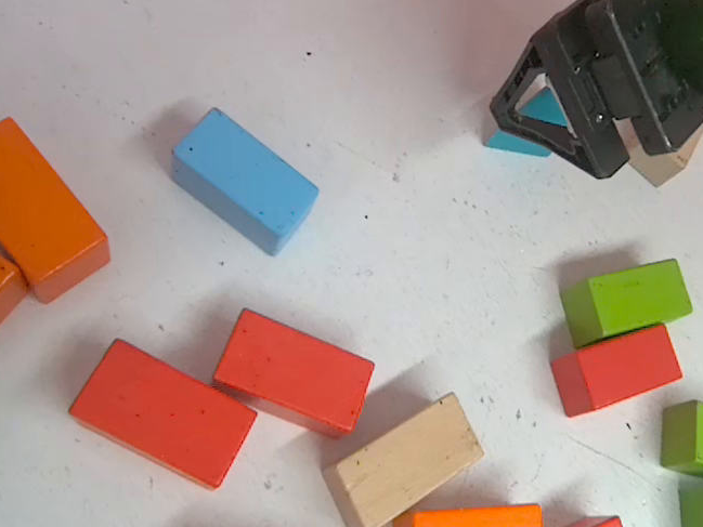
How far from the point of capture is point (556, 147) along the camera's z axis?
34.0cm

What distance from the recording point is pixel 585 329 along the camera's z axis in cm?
35.9

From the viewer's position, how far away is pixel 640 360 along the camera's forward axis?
0.343 m

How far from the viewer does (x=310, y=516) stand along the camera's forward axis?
0.321 meters

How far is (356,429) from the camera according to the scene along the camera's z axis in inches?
13.18

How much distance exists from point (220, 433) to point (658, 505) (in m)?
0.220

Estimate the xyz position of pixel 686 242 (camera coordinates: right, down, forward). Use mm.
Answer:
(202, -11, 406)

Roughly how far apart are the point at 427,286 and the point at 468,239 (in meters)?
0.034

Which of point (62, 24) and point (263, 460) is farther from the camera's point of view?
point (62, 24)

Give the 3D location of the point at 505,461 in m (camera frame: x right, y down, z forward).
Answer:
(0.076, 0.088, 0.345)

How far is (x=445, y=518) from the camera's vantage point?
302mm

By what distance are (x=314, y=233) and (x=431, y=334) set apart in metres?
0.073

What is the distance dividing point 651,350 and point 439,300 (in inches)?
4.29

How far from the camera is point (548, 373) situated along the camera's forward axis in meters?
0.362

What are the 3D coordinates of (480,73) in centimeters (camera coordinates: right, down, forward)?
(7.6, -10.3, 40.5)

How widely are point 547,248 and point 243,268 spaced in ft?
0.519

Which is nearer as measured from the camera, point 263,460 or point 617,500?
point 263,460

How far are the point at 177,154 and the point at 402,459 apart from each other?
0.508 feet

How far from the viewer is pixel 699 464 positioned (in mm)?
341

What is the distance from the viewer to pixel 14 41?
35.3 centimetres
